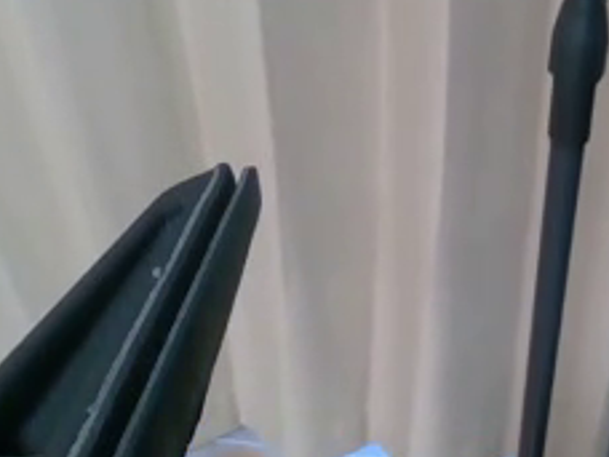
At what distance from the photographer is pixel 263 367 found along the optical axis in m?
1.112

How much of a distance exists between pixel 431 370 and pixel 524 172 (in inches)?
10.74

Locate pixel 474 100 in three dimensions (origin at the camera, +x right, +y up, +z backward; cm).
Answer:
(15.7, 11.9, -79.1)

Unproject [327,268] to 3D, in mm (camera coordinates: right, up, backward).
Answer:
(30, -46, -993)

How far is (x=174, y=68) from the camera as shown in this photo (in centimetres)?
90.0

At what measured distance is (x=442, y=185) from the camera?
33.01 inches

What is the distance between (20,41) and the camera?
3.051 ft

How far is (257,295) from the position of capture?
104.2 centimetres

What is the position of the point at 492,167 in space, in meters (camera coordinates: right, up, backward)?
(0.184, 0.060, -0.833)

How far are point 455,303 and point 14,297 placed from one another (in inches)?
23.32

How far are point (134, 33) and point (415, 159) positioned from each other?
0.970 ft

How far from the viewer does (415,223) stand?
88.8 centimetres

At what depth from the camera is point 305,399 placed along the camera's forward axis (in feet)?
3.671

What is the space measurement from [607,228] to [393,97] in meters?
0.241

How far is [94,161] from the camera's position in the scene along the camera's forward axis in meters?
1.008

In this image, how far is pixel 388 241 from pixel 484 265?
106 mm

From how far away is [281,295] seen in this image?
40.11 inches
